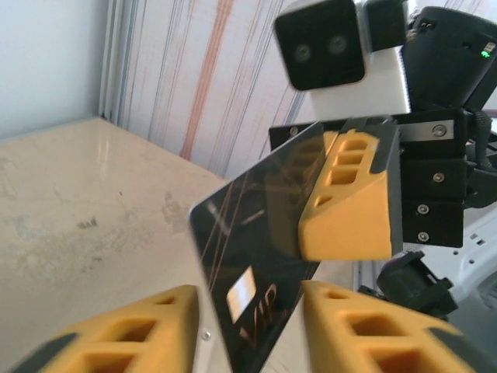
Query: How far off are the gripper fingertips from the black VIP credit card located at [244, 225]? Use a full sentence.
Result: Measured from the fingertips, the black VIP credit card located at [244, 225] is 3.0 centimetres away.
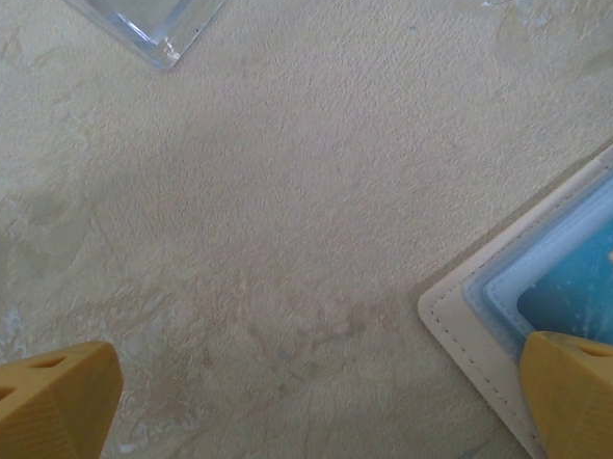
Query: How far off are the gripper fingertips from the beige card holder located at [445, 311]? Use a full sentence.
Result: Measured from the fingertips, the beige card holder located at [445, 311] is 3.5 centimetres away.
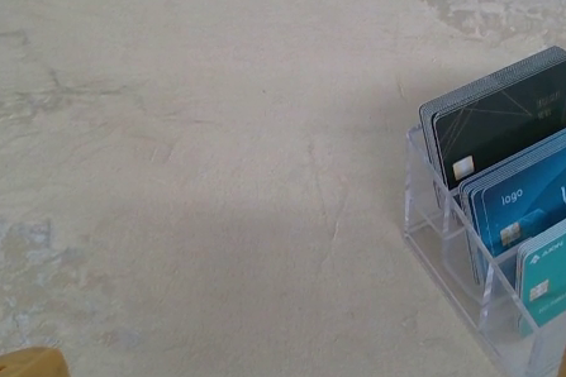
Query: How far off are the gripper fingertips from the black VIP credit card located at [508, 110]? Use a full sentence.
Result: Measured from the fingertips, the black VIP credit card located at [508, 110] is 17.7 centimetres away.
